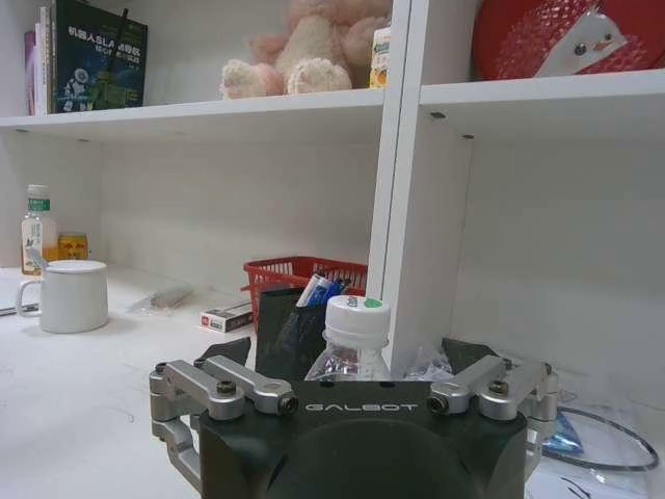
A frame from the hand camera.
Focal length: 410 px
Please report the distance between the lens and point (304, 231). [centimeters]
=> approximately 77.6 cm
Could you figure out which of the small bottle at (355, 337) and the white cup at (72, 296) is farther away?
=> the white cup
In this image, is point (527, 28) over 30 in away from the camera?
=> no
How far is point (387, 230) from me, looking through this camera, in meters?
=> approximately 0.431 m
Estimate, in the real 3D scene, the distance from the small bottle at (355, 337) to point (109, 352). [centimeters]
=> approximately 47.1 cm
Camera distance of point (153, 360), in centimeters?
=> approximately 53.0 cm
